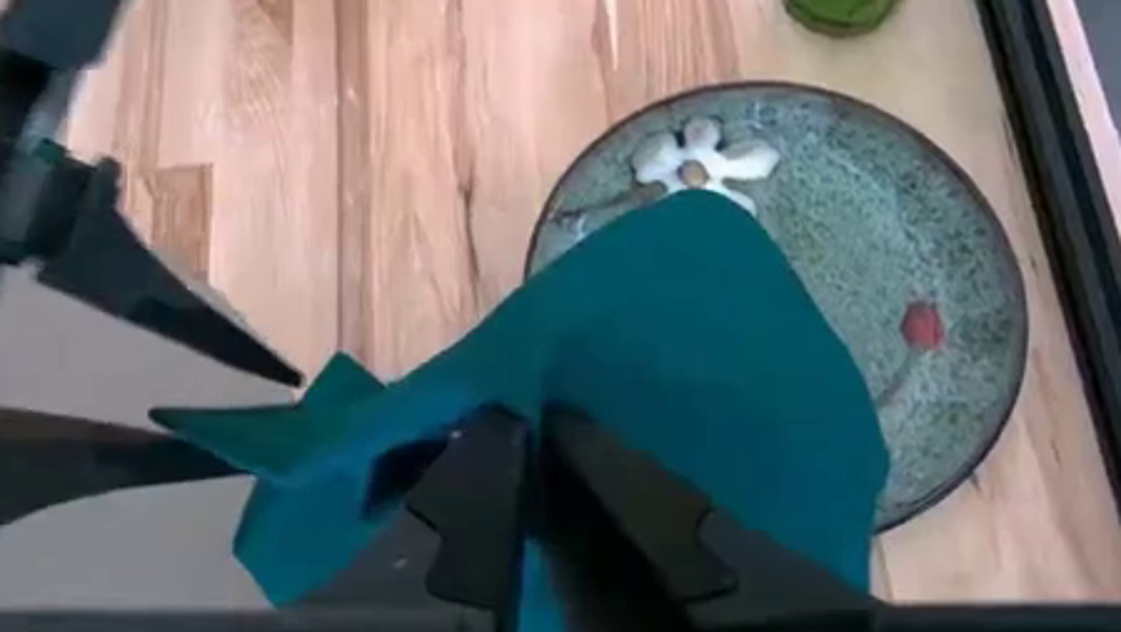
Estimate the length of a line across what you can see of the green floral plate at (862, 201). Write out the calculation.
Real span: about 20.8 cm
Opposite edges: (619, 124), (1009, 411)
Span in the image = sqrt((1009 - 619)^2 + (411 - 124)^2) = 484 px
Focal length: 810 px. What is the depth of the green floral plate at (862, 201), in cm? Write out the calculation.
Distance from the camera = focal length * real span / span in the image = 810 * 20.8 / 484 = 34.8 cm
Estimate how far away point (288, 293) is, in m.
0.415
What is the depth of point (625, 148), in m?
0.389
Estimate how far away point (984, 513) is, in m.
0.341
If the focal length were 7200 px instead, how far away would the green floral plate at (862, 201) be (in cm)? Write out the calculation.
Distance from the camera = focal length * real span / span in the image = 7200 * 20.8 / 484 = 309.4 cm
